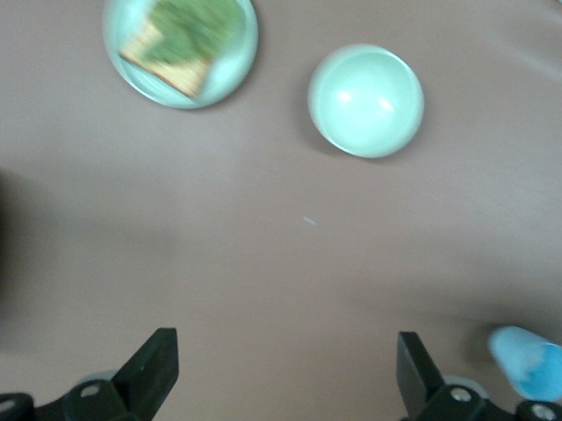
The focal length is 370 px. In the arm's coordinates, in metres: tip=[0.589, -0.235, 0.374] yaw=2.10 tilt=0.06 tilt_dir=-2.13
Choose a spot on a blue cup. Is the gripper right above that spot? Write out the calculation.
Blue cup: pixel (527, 374)
Spot straight below the gripper: (311, 244)
Gap right in the picture ≈ 0.271 m
Gap up in the picture ≈ -0.159 m
Picture right, in the arm's axes = (cos(yaw), sin(yaw)) = (cos(2.10), sin(2.10)) = (-0.505, 0.863)
Picture up, in the arm's axes = (-sin(yaw), cos(yaw)) = (-0.863, -0.505)
Move = gap right × picture right + gap up × picture up = 0.271 × (-0.505, 0.863) + (-0.159) × (-0.863, -0.505) = (0.000, 0.314) m
New position = tip + move = (0.589, -0.235) + (0.000, 0.314) = (0.589, 0.079) m
Length of the move = √(0.000² + 0.314²) = 0.314 m
Lined up (within 0.02 m)? 0.314 ≥ 0.02, so no
